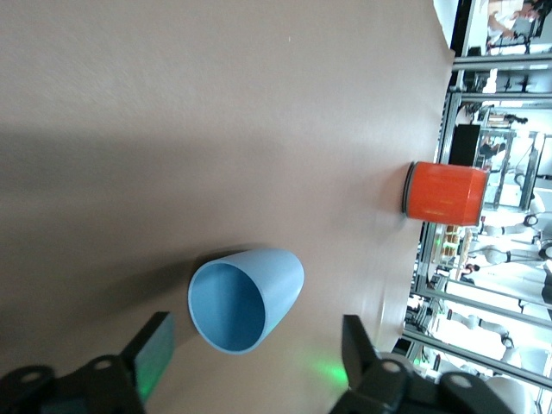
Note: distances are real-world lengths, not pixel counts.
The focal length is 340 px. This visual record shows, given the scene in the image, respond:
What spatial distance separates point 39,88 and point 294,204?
0.30 metres

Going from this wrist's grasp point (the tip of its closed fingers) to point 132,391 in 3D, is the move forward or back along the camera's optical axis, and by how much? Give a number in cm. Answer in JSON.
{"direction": "back", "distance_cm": 7.6}

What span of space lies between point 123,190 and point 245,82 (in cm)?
15.0

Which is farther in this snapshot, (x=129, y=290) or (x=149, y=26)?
(x=129, y=290)

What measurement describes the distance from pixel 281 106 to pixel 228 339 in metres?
0.24

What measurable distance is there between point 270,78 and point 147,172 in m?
0.17

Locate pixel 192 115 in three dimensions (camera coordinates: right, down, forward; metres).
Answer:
(-0.066, -0.074, 0.258)

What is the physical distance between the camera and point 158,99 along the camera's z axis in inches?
9.02

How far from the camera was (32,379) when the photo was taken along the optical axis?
9.9 centimetres

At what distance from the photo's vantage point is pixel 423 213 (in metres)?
0.98

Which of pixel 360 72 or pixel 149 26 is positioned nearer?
pixel 149 26

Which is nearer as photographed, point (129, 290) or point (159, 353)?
point (159, 353)

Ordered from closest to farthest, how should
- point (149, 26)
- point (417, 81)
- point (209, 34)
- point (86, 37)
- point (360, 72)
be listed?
point (86, 37), point (149, 26), point (209, 34), point (360, 72), point (417, 81)

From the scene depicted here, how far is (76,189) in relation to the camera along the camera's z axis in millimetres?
193

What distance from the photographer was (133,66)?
0.21 m

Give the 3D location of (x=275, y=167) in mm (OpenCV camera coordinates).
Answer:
(-3, -48, 370)

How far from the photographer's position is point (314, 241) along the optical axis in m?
0.50

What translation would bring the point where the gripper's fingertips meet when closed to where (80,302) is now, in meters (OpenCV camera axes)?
(-0.113, -0.005, 0.043)

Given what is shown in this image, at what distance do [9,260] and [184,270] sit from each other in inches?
4.96

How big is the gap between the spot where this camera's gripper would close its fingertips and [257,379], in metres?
0.30

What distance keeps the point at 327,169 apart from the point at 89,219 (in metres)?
0.35

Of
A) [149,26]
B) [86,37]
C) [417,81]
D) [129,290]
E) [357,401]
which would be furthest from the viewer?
[417,81]

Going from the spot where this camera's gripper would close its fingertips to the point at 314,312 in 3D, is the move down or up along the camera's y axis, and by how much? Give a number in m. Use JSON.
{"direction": "down", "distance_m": 0.105}

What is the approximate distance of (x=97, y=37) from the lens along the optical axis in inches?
7.41

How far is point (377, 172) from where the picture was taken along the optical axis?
0.72m

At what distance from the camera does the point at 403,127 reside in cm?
84.4

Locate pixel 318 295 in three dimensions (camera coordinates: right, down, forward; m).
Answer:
(0.066, 0.139, 0.550)
